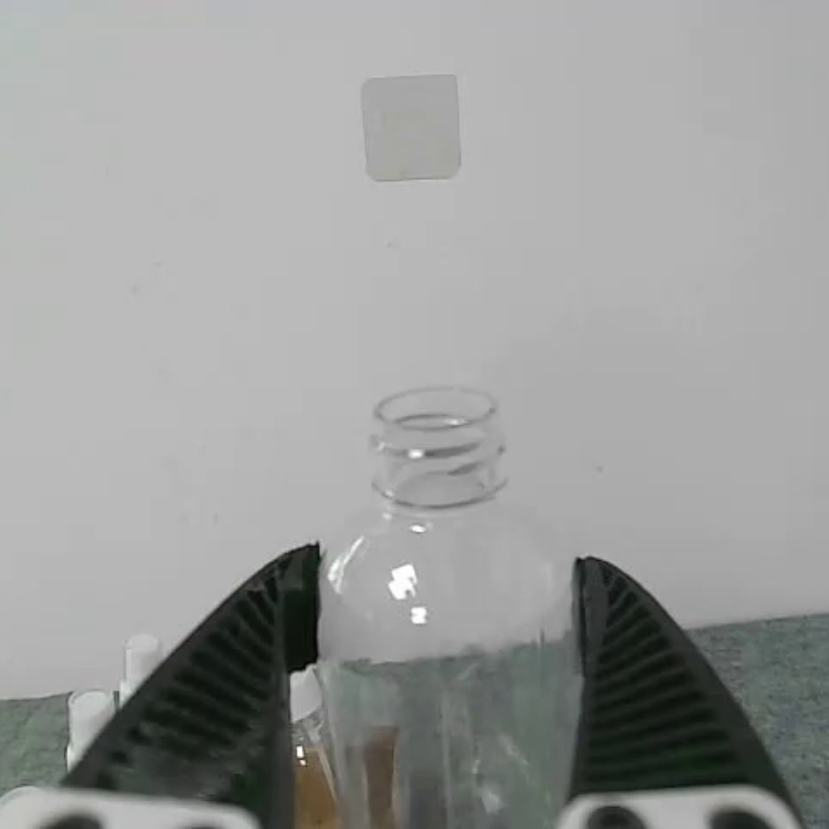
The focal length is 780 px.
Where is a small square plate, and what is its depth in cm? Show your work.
Location: (413, 126)
Edges: (362, 131), (457, 126)
Apparent size = sqrt((457 - 362)^2 + (131 - 126)^2) = 95 px
Actual size ≈ 6.1 cm
Depth = focal length * actual size / apparent size = 780 * 6.1 / 95 = 50.1 cm
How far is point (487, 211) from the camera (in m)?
0.520
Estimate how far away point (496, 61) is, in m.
0.488
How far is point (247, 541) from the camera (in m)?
0.604
